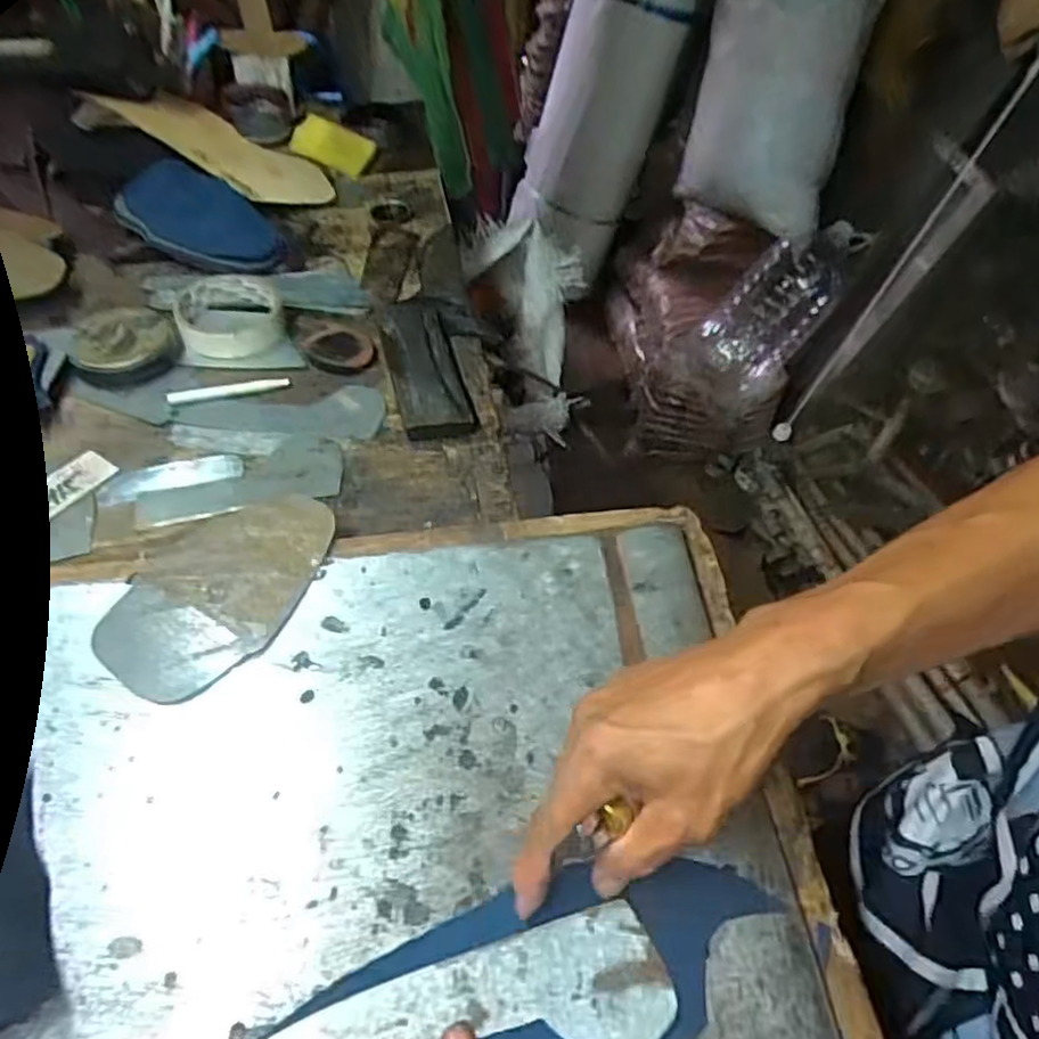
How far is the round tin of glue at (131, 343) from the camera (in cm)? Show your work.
Edges: (68, 347), (181, 347)
Actual size ≈ 8.9 cm
Size in the image = 181 - 68 = 113 px
Focal length ≈ 750 px
Distance from the camera = focal length * actual size / size in the image = 750 * 8.9 / 113 = 59.1 cm
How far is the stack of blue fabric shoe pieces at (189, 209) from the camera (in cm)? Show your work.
Edges: (127, 184), (282, 263)
Actual size ≈ 17.0 cm
Size in the image = sqrt((282 - 127)^2 + (263 - 184)^2) = 174 px
Distance from the camera = focal length * actual size / size in the image = 750 * 17.0 / 174 = 73.3 cm
